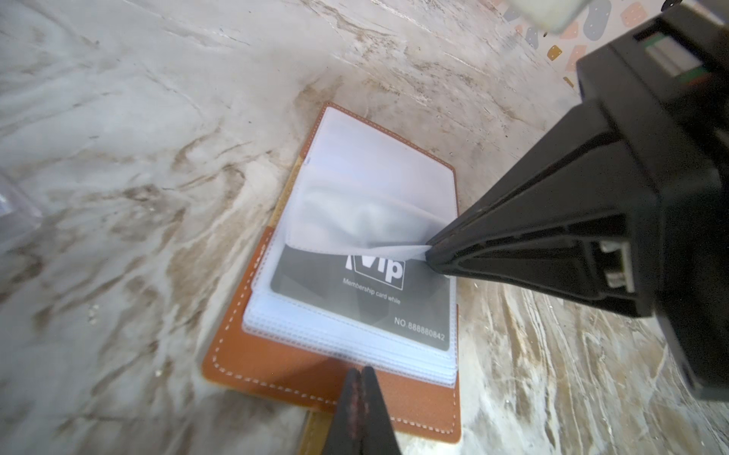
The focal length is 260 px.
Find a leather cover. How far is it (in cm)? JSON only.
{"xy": [254, 365], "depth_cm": 9.1}
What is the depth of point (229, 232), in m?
0.11
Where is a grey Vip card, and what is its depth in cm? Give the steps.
Pixel: (388, 294)
Edge pixels: (282, 254), (448, 311)
Apparent span = √((448 − 282)² + (311 − 254)²) = 176 px
Physical span ≈ 8.5 cm
Depth = focal length × physical span ÷ apparent span = 260 × 8.5 ÷ 176 = 12.6 cm
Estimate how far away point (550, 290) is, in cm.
10.7
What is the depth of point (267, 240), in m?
0.11
